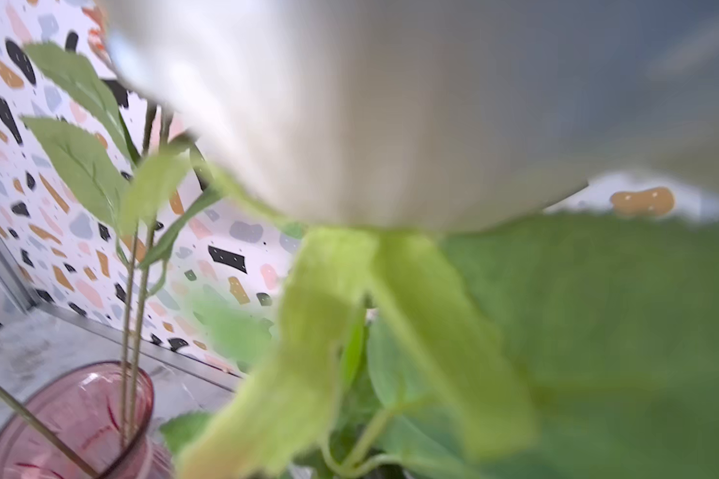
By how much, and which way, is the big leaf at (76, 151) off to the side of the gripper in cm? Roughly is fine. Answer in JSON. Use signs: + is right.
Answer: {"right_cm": -17}
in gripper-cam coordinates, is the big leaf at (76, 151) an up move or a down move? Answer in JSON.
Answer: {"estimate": "up"}
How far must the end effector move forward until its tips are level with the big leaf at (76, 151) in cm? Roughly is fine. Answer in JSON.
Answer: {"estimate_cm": 17}
